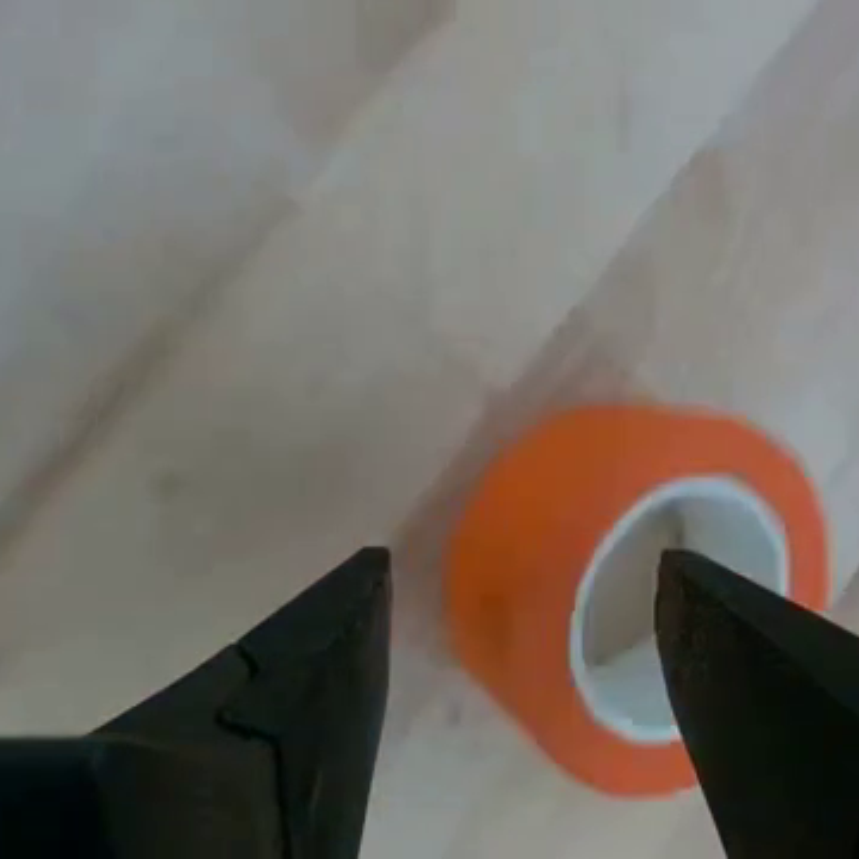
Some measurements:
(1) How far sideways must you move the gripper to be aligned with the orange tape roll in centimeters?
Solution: 1.5 right
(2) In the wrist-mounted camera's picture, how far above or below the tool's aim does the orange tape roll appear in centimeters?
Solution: 1.2 up
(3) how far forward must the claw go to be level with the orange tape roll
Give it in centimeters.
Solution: 1.0
